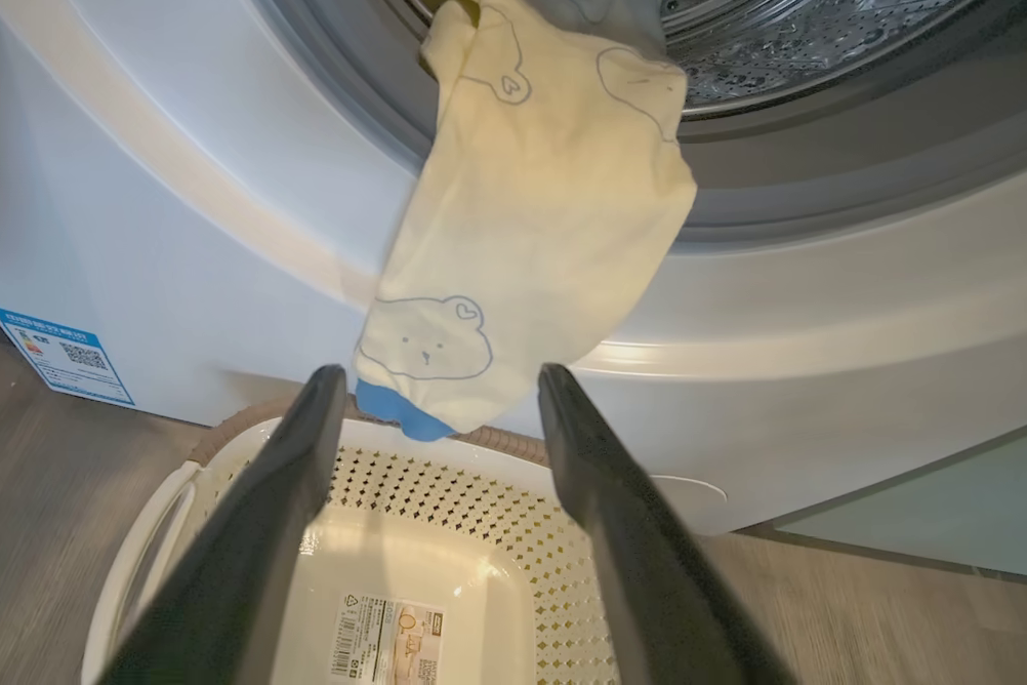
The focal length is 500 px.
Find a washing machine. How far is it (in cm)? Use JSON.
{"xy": [142, 112], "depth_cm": 18.9}
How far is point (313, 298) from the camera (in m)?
0.247
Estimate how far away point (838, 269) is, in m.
0.212
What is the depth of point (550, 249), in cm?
19.9
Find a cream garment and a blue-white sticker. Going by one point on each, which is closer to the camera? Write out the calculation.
Cream garment: at (557, 189), depth: about 18.9 cm
Blue-white sticker: at (65, 355), depth: about 33.8 cm
Depths: 18.9 < 33.8
Answer: cream garment
